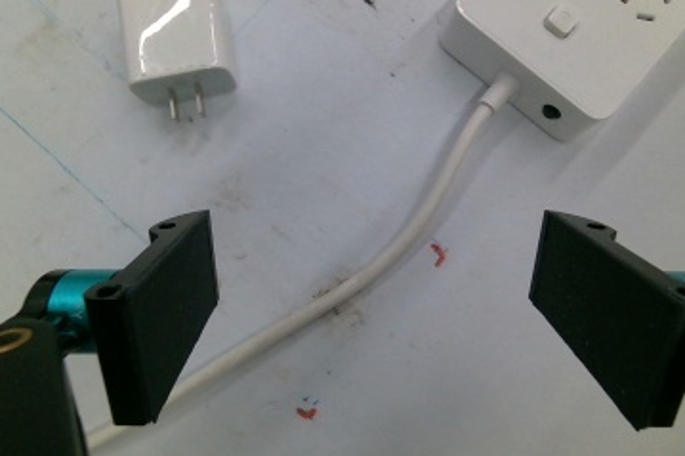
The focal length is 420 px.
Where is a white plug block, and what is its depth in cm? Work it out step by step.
Location: (178, 46)
Endpoints: (128, 62), (232, 47)
Span in the image = √((232 − 128)² + (62 − 47)²) = 105 px
True span ≈ 4.7 cm
Distance = focal length × true span / span in the image = 420 × 4.7 / 105 = 18.8 cm
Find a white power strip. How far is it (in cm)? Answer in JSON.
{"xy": [581, 48], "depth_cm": 18.2}
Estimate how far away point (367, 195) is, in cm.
20.4
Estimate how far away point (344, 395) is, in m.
0.193
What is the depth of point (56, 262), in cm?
20.2
